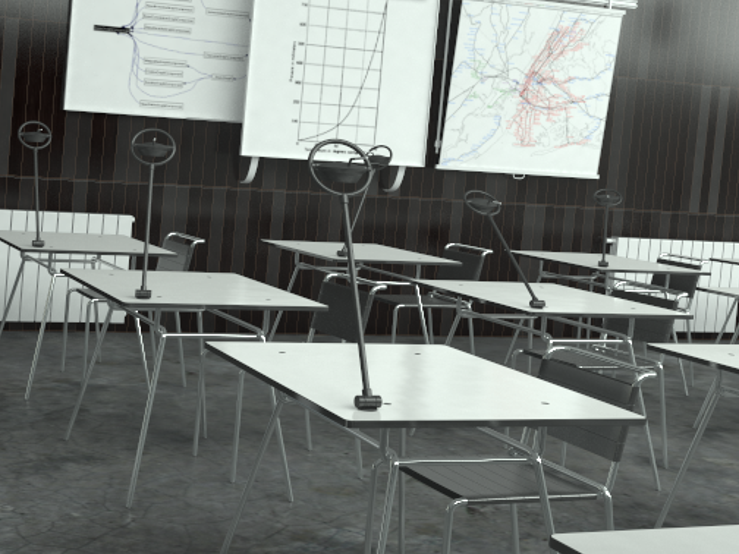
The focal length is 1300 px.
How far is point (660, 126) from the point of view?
897 cm

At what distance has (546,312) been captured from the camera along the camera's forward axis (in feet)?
15.1

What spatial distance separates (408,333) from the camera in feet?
27.4

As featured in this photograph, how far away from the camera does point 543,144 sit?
8.48 meters

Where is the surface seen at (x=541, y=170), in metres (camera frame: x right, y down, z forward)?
(1.10, -0.69, 8.53)

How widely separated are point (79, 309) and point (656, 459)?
133 inches

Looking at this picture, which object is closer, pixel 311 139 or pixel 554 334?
pixel 311 139

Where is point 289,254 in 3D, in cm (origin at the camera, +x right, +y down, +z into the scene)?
(-49, -14, 790)

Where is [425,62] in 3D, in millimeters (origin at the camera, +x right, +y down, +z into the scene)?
(340, -1300, 7882)

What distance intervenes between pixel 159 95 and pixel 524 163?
2466mm

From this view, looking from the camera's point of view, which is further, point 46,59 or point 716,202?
point 716,202

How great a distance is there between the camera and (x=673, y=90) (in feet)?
29.5

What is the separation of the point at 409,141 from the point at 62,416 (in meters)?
3.36

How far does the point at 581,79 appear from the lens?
850 cm

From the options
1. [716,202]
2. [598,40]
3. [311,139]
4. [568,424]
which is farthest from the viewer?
[716,202]

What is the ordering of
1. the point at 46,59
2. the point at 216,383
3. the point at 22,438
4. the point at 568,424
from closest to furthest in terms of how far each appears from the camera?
the point at 568,424 < the point at 22,438 < the point at 216,383 < the point at 46,59

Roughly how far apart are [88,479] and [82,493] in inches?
6.3

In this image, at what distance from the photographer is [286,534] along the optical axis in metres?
3.99

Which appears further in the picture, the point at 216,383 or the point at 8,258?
the point at 8,258

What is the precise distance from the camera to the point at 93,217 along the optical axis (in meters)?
7.24

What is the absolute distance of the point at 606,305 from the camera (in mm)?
4985

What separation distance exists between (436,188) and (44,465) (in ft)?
14.0

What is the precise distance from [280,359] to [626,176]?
611 cm
